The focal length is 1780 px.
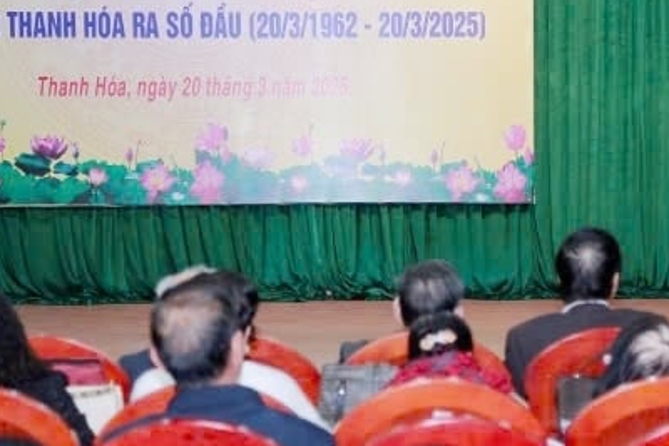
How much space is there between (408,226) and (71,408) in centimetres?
608

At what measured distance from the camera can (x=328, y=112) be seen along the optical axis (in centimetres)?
971

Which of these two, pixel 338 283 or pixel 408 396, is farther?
pixel 338 283

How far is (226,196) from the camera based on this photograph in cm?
978

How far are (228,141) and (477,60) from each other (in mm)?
1426

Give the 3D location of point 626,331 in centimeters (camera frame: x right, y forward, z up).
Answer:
(64, 387, -24)

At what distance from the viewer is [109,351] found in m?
7.92

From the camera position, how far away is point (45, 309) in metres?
9.81

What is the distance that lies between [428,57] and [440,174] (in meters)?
0.64

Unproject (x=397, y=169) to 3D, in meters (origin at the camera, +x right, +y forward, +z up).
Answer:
(0.34, 9.73, 0.29)

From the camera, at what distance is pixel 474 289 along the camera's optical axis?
10101 mm

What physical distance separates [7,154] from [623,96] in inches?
135

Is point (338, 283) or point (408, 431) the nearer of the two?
point (408, 431)

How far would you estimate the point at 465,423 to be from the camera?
2917 millimetres

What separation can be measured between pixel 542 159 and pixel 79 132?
2.59 meters

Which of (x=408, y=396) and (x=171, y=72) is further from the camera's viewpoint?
(x=171, y=72)

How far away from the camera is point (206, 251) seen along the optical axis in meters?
10.2

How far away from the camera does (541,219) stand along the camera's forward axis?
1010 centimetres

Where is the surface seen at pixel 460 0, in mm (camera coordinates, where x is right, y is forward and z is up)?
(686, 9654, 1210)

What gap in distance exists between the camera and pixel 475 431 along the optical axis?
2918mm

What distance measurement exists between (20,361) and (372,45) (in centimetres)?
579
